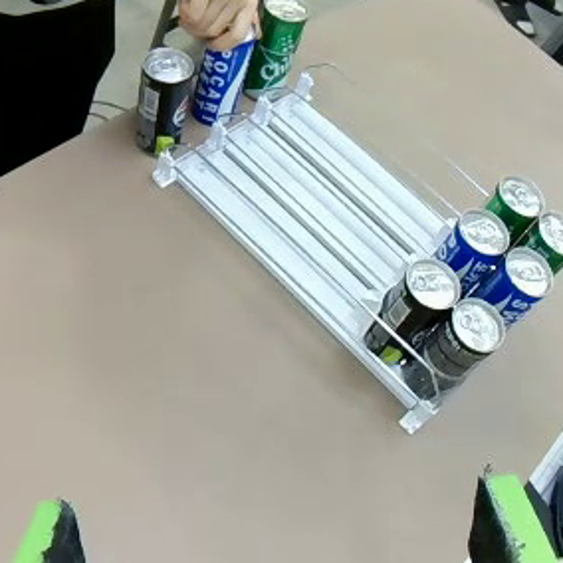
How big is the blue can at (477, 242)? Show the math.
True size ≈ 6.3 cm
Edges: (452, 268), (500, 220)
Size in the image = √((500 − 452)² + (268 − 220)²) = 68 px
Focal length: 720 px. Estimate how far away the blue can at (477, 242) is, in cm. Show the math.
Distance from the camera = focal length × true size ÷ size in the image = 720 × 6.3 ÷ 68 = 66.7 cm
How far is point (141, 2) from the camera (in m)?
2.261
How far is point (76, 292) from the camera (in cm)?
67.5
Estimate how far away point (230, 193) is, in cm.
76.4
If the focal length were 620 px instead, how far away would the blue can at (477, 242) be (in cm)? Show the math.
Distance from the camera = focal length × true size ÷ size in the image = 620 × 6.3 ÷ 68 = 57.4 cm
